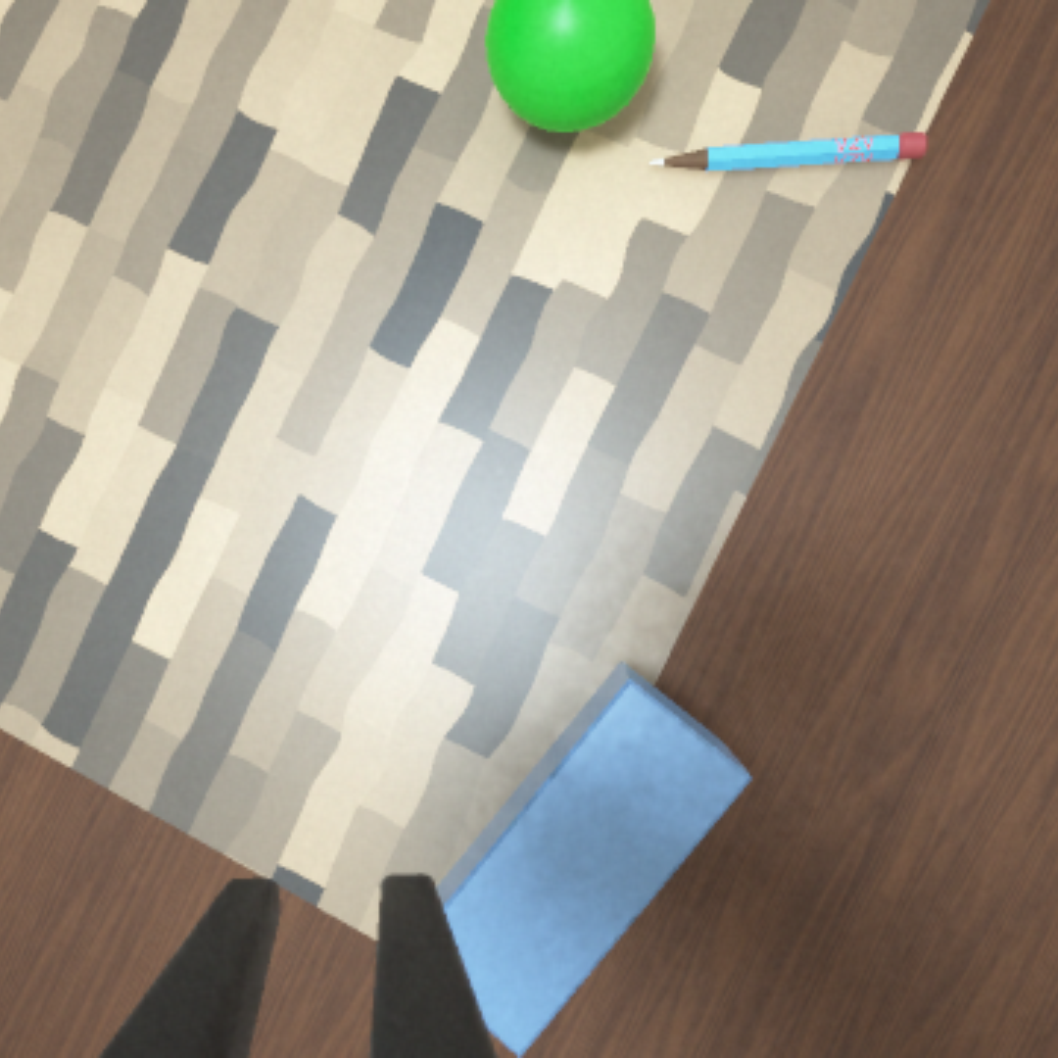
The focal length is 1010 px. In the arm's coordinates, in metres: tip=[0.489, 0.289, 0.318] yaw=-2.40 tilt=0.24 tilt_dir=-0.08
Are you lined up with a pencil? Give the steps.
Pencil: at (803, 154)
Going straight down, the gripper lands at: (498, 686)
Error right in the picture: about 0.110 m
Error up in the picture: about 0.182 m
Picture right, in the arm's axes = (cos(yaw), sin(yaw)) = (cos(-2.40), sin(-2.40)) = (-0.737, -0.675)
Picture up, in the arm's axes = (-sin(yaw), cos(yaw)) = (0.675, -0.737)
Move = error right * picture right + error up * picture up = 0.110 * (-0.737, -0.675) + 0.182 * (0.675, -0.737) = (0.042, -0.208) m
Target = tip + move = (0.489, 0.289) + (0.042, -0.208) = (0.531, 0.081) m
Distance to move = sqrt(0.042^2 + (-0.208)^2) = 0.212 m
Lined up (within 0.02 m)? 0.212 >= 0.02, so no
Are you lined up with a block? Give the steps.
Block: at (583, 850)
Going straight down, the gripper lands at: (498, 686)
Error right in the picture: about 0.029 m
Error up in the picture: about -0.040 m
Picture right, in the arm's axes = (cos(yaw), sin(yaw)) = (cos(-2.40), sin(-2.40)) = (-0.737, -0.675)
Picture up, in the arm's axes = (-sin(yaw), cos(yaw)) = (0.675, -0.737)
Move = error right * picture right + error up * picture up = 0.029 * (-0.737, -0.675) + (-0.040) * (0.675, -0.737) = (-0.048, 0.010) m
Target = tip + move = (0.489, 0.289) + (-0.048, 0.010) = (0.441, 0.299) m
Distance to move = sqrt((-0.048)^2 + 0.010^2) = 0.049 m
Lined up (within 0.02 m)? 0.049 >= 0.02, so no
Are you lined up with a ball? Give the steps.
Ball: at (568, 57)
Going straight down, the gripper lands at: (498, 686)
Error right in the picture: about 0.032 m
Error up in the picture: about 0.202 m
Picture right, in the arm's axes = (cos(yaw), sin(yaw)) = (cos(-2.40), sin(-2.40)) = (-0.737, -0.675)
Picture up, in the arm's axes = (-sin(yaw), cos(yaw)) = (0.675, -0.737)
Move = error right * picture right + error up * picture up = 0.032 * (-0.737, -0.675) + 0.202 * (0.675, -0.737) = (0.113, -0.170) m
Target = tip + move = (0.489, 0.289) + (0.113, -0.170) = (0.602, 0.119) m
Distance to move = sqrt(0.113^2 + (-0.170)^2) = 0.204 m
Lined up (within 0.02 m)? 0.204 >= 0.02, so no
